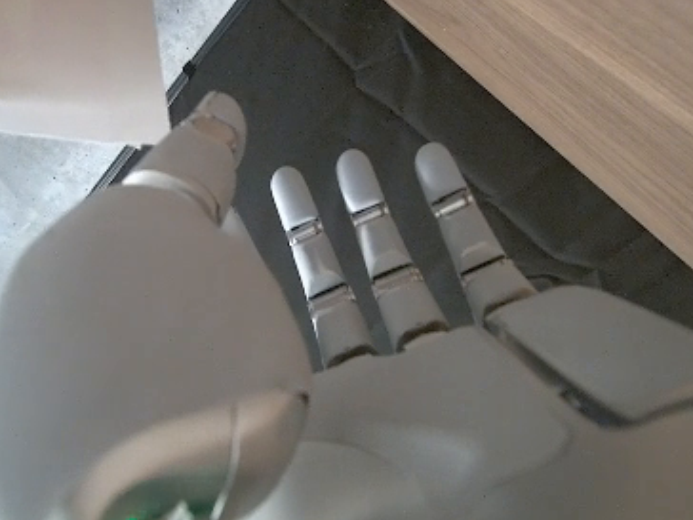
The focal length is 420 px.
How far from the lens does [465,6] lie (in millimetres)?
430

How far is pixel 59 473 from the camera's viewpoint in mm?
39

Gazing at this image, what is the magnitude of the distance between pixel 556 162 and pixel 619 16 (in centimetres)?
22.5

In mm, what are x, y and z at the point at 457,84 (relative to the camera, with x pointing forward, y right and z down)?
(569, 139, -209)

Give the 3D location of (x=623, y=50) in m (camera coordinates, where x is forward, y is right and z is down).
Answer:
(0.290, 0.172, -0.122)

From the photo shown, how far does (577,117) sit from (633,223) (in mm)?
118

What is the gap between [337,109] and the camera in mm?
655

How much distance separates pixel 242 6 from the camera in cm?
85.0

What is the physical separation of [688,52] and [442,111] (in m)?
0.333

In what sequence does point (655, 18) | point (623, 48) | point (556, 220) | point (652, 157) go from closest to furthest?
point (655, 18)
point (623, 48)
point (652, 157)
point (556, 220)

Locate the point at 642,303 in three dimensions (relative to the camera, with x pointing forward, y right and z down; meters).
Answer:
(0.420, 0.263, 0.036)

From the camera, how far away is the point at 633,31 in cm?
27.3

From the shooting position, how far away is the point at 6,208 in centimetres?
93.0

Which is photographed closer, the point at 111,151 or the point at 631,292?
the point at 631,292

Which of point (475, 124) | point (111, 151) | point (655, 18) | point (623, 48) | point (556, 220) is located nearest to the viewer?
point (655, 18)

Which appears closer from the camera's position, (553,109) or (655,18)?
(655,18)

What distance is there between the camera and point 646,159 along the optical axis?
353 millimetres

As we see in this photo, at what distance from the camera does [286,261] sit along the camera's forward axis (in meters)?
0.613

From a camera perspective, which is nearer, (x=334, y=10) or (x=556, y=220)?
(x=556, y=220)

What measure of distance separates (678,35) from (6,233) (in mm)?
1266

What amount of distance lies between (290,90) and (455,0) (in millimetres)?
343

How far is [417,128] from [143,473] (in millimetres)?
577

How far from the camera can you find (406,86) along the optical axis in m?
0.606
